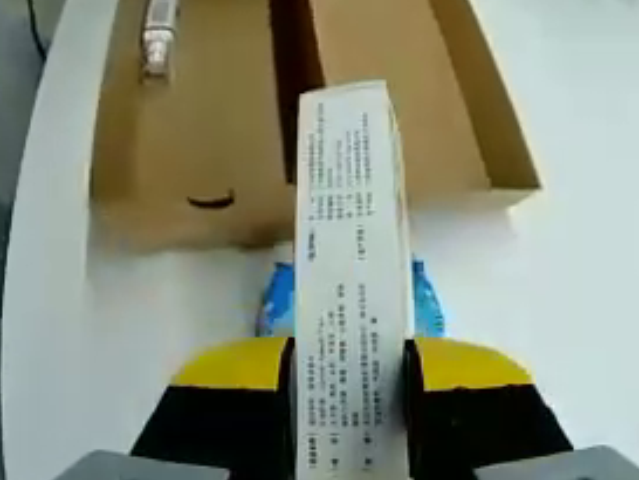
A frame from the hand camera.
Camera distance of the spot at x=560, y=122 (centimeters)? Somewhere near 41.3 centimeters.
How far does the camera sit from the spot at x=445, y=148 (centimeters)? About 35.9 centimeters from the camera.
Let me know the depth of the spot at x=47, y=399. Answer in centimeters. 31.3 centimeters.
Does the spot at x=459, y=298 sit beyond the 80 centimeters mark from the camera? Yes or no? no
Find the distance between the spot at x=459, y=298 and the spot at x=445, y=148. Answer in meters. It comes to 0.113 meters.
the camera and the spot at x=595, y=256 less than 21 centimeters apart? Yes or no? no
